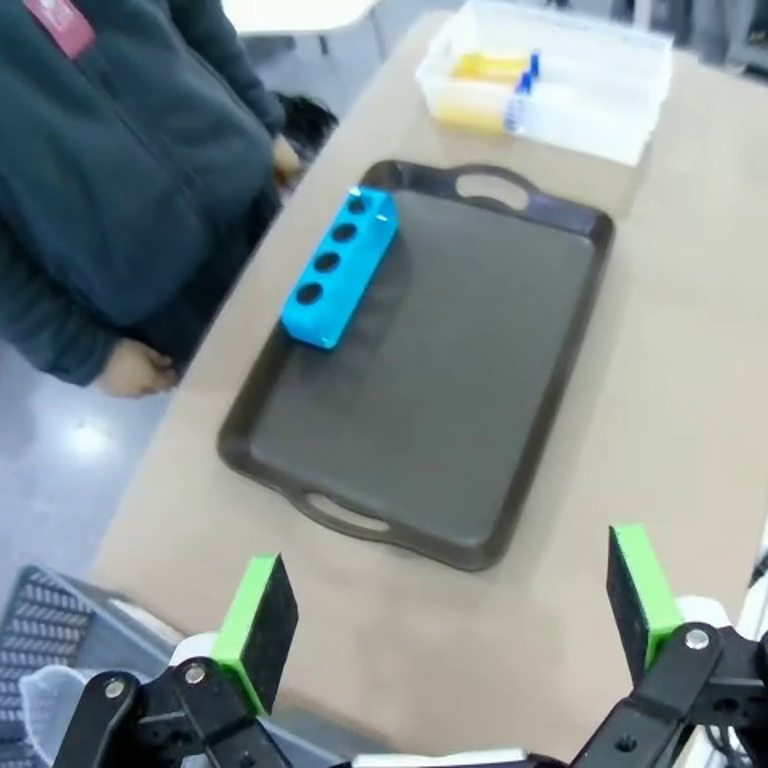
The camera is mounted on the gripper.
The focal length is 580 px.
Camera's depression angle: 65 deg
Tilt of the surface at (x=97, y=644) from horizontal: 3 deg
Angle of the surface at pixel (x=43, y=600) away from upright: 2 deg
